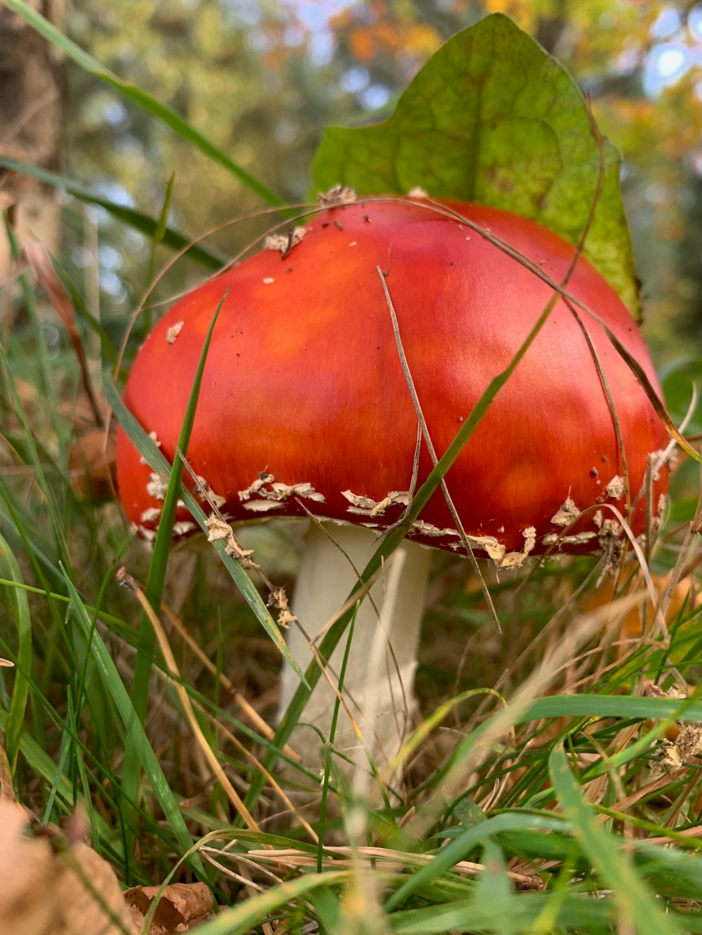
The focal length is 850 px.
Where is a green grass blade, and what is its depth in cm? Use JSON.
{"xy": [159, 581], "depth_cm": 14.4}
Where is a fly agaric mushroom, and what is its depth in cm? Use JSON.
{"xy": [361, 418], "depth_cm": 13.4}
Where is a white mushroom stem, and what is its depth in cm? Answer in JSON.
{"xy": [369, 645], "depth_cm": 17.5}
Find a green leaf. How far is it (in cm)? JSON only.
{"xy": [495, 145], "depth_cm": 18.4}
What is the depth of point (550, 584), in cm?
21.9
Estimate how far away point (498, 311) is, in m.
0.142
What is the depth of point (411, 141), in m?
0.189
